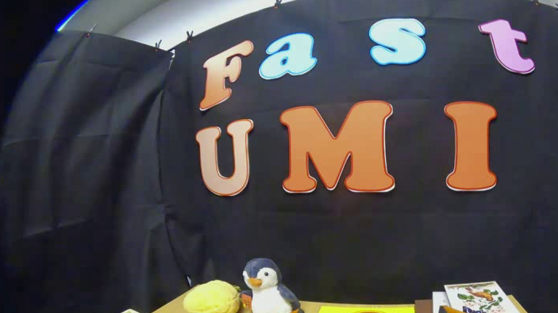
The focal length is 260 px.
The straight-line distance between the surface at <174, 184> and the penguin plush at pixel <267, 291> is seven hundred seventy-eight millimetres.
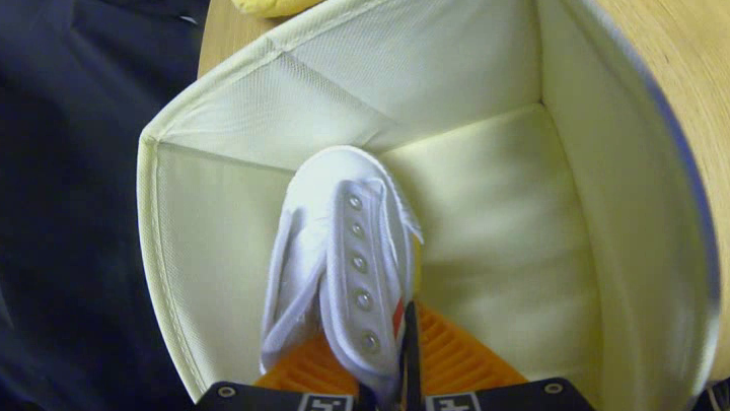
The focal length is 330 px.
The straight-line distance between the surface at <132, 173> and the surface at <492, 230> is seven hundred fifty-two millimetres.
